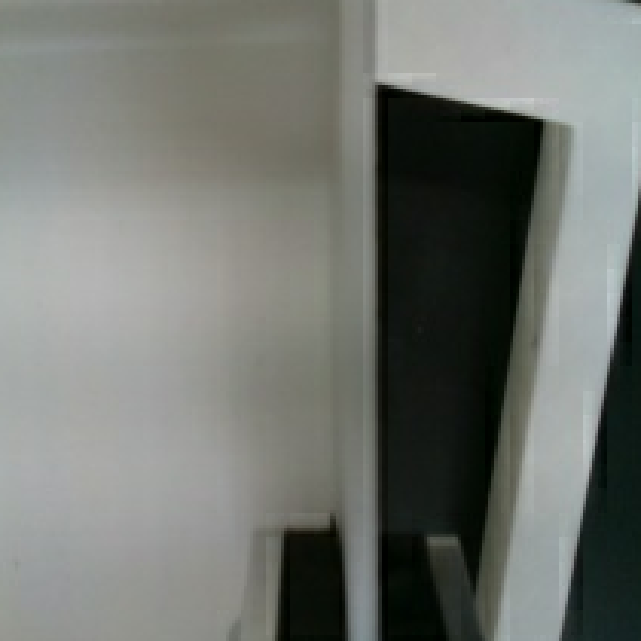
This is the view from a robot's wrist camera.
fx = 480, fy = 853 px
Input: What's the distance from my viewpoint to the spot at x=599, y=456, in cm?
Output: Roughly 17.8 centimeters.
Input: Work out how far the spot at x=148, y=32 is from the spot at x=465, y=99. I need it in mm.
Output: Roughly 89 millimeters.
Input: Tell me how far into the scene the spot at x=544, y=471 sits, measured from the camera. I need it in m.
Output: Roughly 0.152 meters.
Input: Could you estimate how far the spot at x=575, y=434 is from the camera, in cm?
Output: Roughly 14.9 centimeters.
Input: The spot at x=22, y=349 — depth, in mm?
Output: Roughly 135 millimeters.
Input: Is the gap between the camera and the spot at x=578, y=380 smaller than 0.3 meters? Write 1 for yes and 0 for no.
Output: 1
